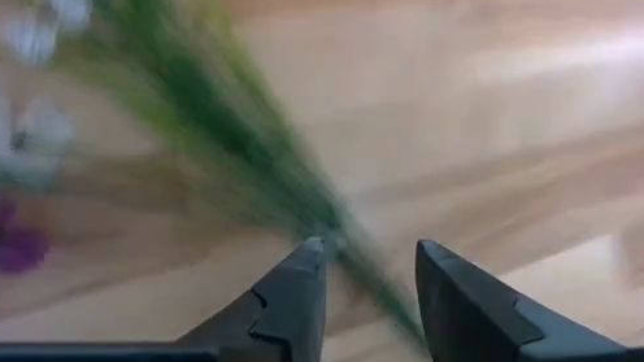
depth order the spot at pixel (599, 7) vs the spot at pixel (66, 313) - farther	The spot at pixel (599, 7).
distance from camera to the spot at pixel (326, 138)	18.1 centimeters.
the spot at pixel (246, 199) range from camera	17.0 centimeters.
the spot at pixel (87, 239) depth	15.3 centimeters.
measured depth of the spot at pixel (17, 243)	14.7 centimeters.
